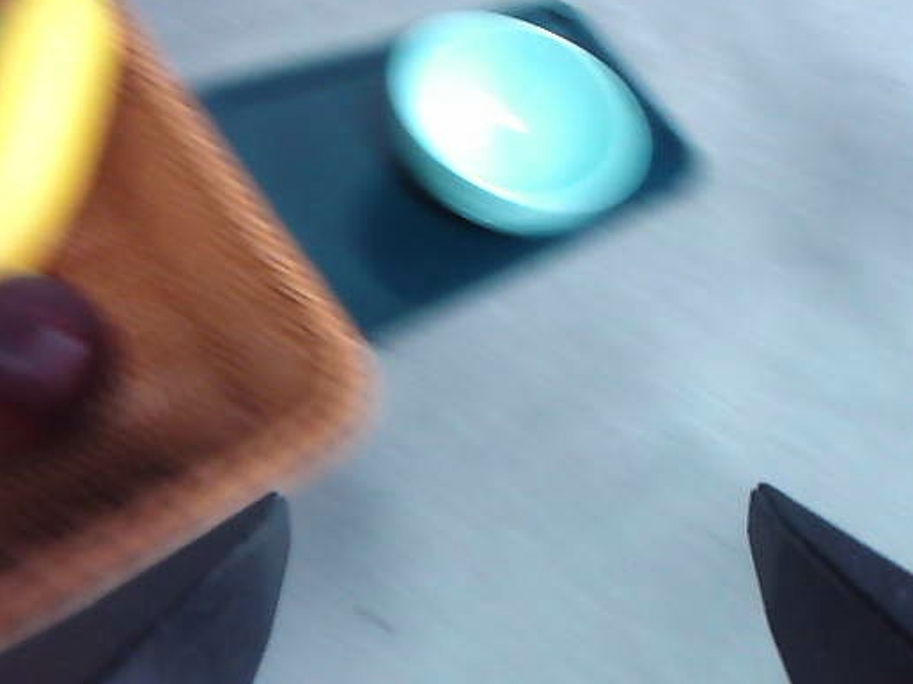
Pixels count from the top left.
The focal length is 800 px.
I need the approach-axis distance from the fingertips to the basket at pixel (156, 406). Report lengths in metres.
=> 0.182 m
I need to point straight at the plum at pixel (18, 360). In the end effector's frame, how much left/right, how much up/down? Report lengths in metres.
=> Left 0.159 m, down 0.030 m
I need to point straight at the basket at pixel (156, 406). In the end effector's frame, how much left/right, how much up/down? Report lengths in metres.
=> Left 0.146 m, down 0.074 m
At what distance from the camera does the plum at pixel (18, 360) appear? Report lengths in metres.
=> 0.253 m
